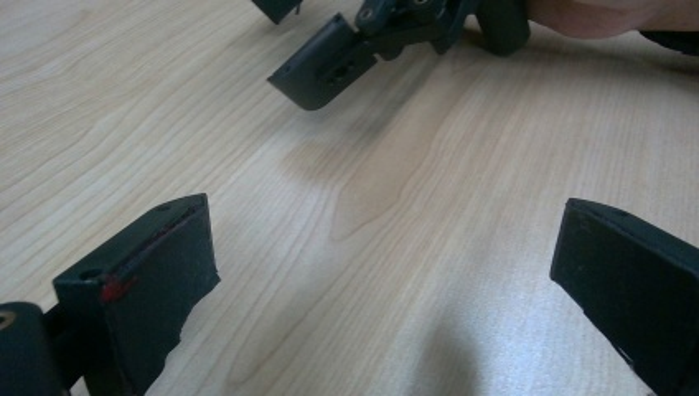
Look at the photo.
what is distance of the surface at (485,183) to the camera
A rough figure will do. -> 15 centimetres
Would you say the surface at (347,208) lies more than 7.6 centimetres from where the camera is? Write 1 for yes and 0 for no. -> 1
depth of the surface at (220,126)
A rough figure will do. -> 17 centimetres
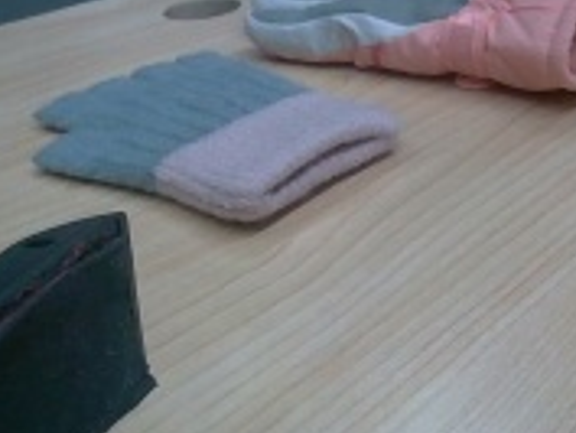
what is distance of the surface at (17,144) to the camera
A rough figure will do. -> 33 centimetres
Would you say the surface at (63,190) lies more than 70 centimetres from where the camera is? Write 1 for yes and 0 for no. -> 0
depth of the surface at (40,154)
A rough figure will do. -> 30 centimetres
